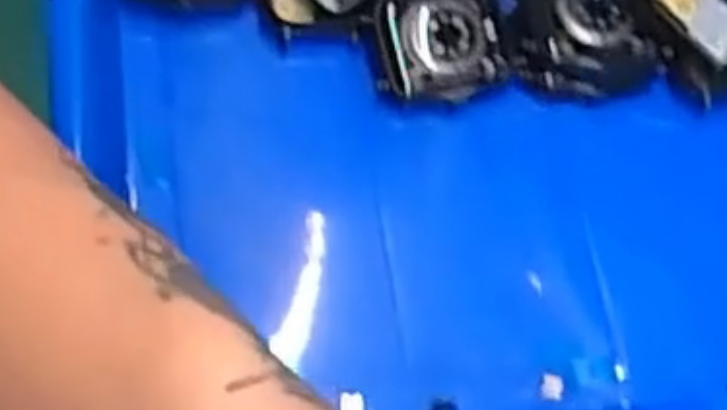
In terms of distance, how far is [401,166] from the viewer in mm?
399

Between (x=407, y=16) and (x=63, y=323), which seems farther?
(x=407, y=16)

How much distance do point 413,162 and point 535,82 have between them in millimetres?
47

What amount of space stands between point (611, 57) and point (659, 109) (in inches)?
1.05

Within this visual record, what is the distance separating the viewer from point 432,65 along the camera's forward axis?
0.380 meters

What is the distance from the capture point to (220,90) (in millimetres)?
401

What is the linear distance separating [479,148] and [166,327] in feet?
0.548

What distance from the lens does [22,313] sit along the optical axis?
266mm

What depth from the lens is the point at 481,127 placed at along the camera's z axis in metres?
0.391

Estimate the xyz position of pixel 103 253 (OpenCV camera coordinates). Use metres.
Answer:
(-0.058, 0.011, 0.269)

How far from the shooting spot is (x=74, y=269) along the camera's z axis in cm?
26.5

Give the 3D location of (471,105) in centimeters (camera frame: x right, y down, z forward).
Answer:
(3.4, -3.2, 38.6)

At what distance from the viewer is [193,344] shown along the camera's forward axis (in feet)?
0.819

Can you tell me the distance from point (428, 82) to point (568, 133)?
0.051 metres

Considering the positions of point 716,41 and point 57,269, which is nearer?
point 57,269

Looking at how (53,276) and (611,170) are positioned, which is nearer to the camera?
(53,276)

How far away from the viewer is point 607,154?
40.3 cm

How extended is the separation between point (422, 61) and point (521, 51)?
0.108 ft

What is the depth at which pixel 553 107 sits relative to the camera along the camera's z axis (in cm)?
39.5

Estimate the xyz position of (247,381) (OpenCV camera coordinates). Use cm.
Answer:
(-2.3, 3.5, 24.1)

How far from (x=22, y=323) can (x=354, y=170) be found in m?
0.160
